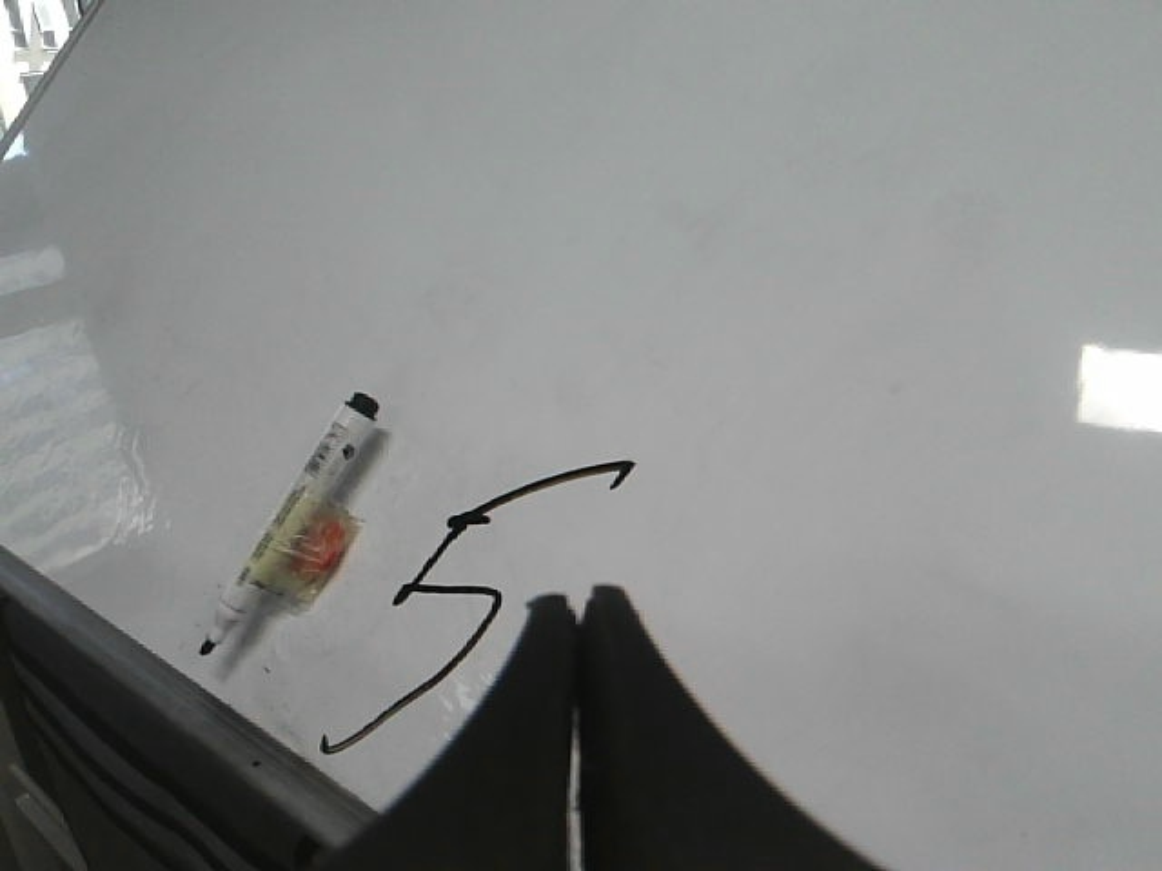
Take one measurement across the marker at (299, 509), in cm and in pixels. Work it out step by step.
Real size ~ 13.3 cm
Endpoints: (208, 654), (370, 398)
Size in pixels = sqrt((370 - 208)**2 + (654 - 398)**2) = 303 px
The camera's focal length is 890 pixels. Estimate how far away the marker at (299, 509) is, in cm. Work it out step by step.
Distance = focal length * real size / size in pixels = 890 * 13.3 / 303 = 39.1 cm
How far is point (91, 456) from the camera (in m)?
0.529
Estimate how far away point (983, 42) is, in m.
0.328
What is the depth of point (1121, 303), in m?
0.270
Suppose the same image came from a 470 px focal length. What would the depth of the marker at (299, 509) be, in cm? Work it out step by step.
Distance = focal length * real size / size in pixels = 470 * 13.3 / 303 = 20.6 cm
